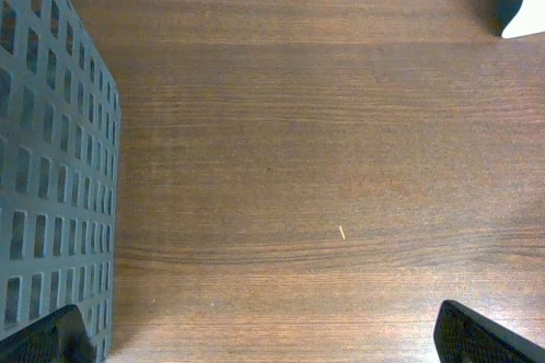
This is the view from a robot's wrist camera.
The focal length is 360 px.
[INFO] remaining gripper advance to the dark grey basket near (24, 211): 0.11 m
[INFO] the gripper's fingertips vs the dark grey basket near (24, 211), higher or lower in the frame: lower
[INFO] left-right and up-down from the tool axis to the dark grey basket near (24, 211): 0.14 m to the left / 0.03 m down
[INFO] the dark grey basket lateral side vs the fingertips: left
